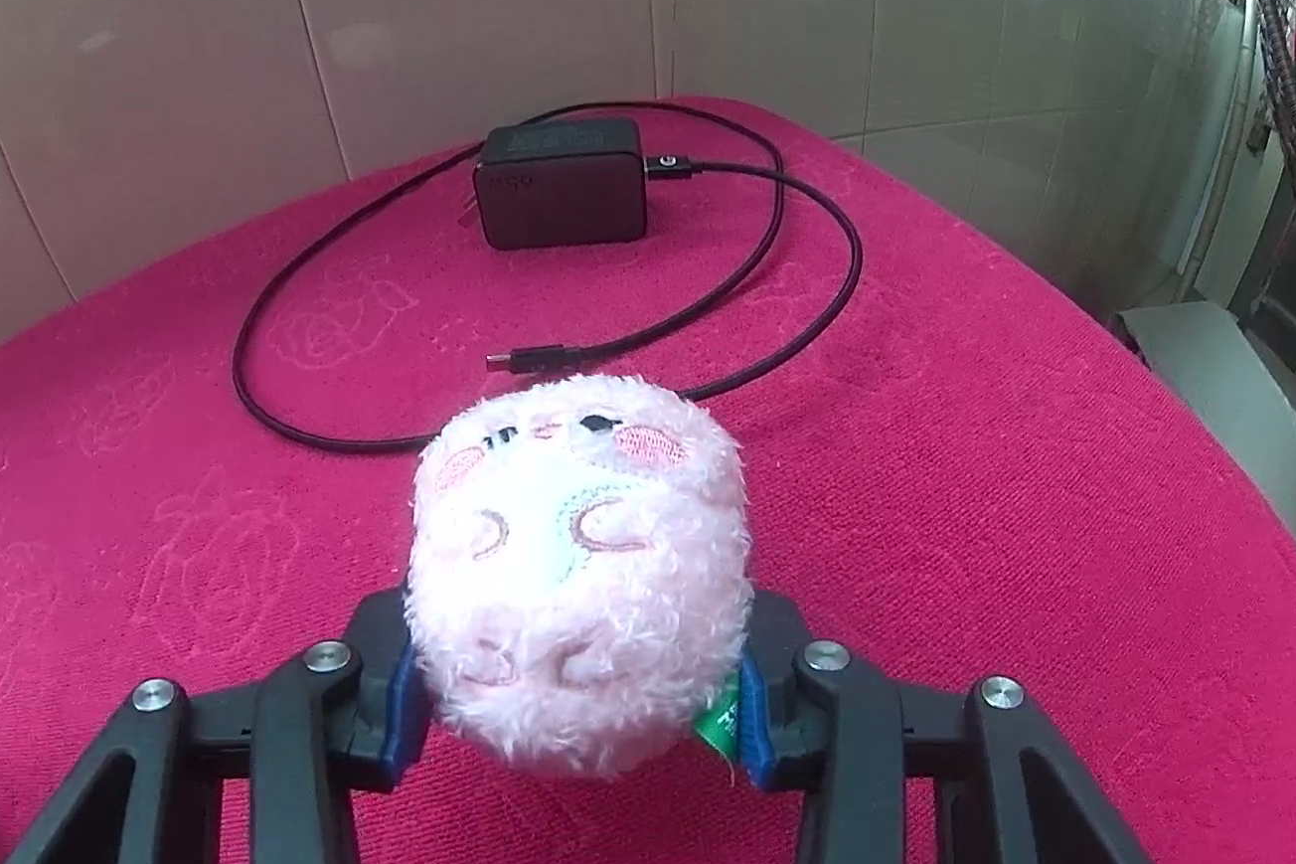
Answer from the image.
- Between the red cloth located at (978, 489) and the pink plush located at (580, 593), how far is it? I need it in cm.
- roughly 13.1 cm
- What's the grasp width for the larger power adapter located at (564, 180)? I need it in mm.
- roughly 67 mm
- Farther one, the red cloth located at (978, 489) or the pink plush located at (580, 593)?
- the red cloth
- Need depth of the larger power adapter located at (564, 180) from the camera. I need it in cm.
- roughly 22.9 cm
